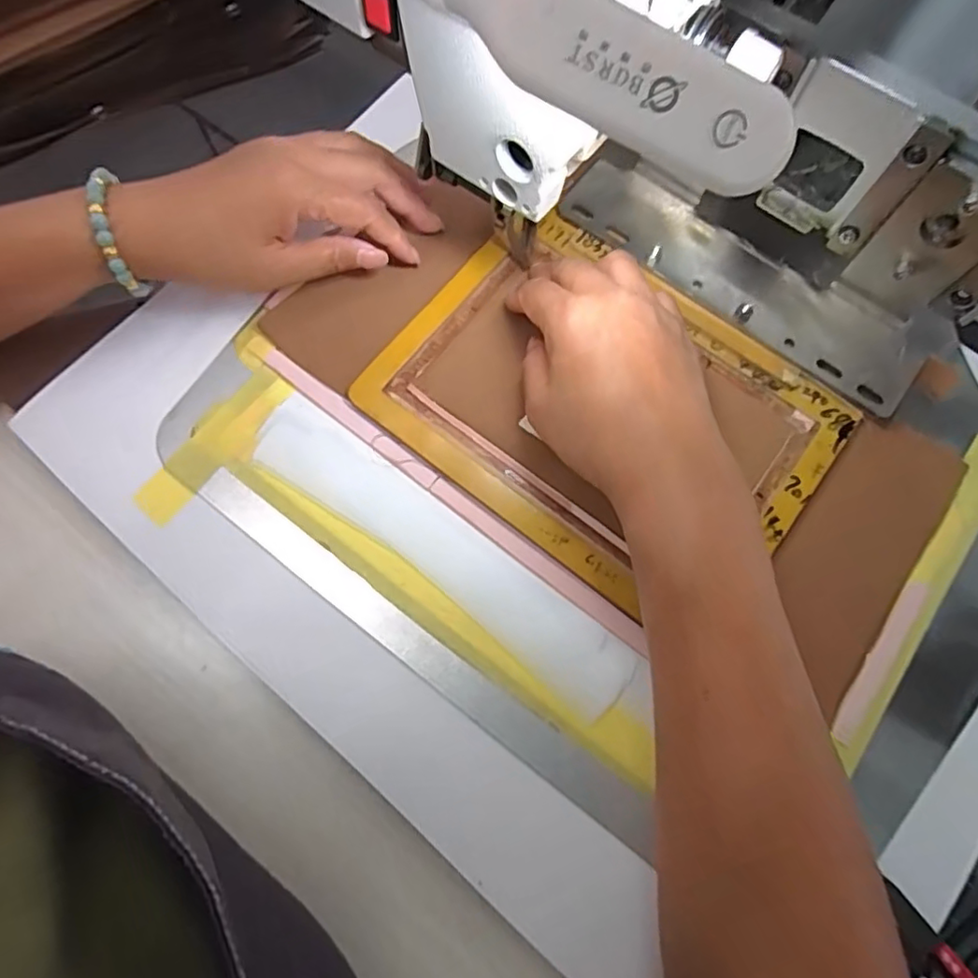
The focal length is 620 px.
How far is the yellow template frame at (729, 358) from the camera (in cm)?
33.7
